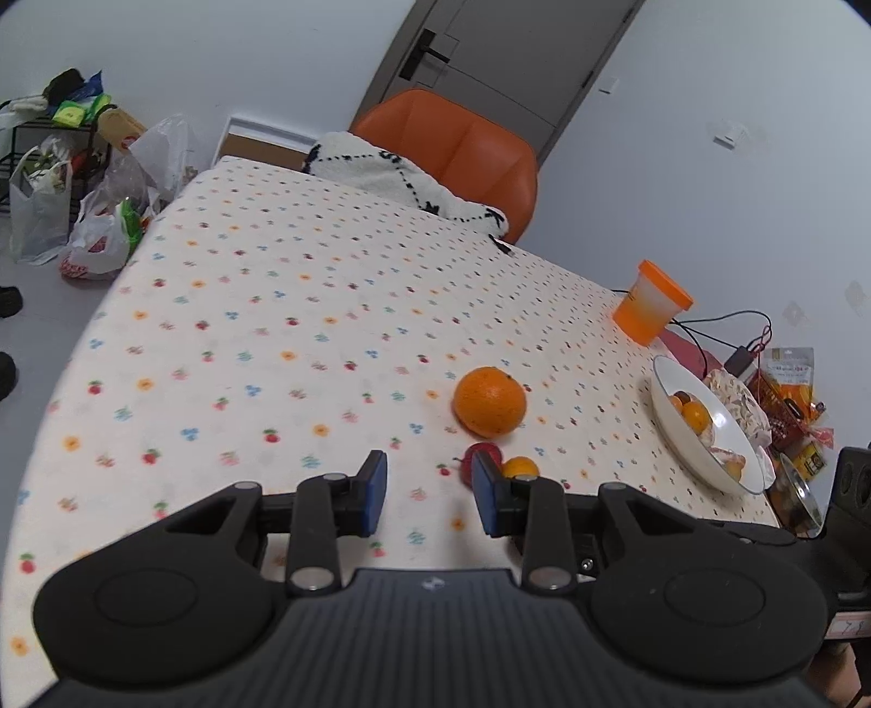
Q1. Which side of the image would the orange-lidded cup at (654, 298) move toward on its way to the small orange fruit at (488, 404), the left or the right?
A1. left

Q2. Relative to the camera, is the orange-lidded cup at (654, 298) closer or farther than the small orange fruit at (488, 404)?
A2. farther

Q3. Is the small orange fruit at (488, 404) less than 65 mm wide from edge to edge? Return a boolean.
A3. True

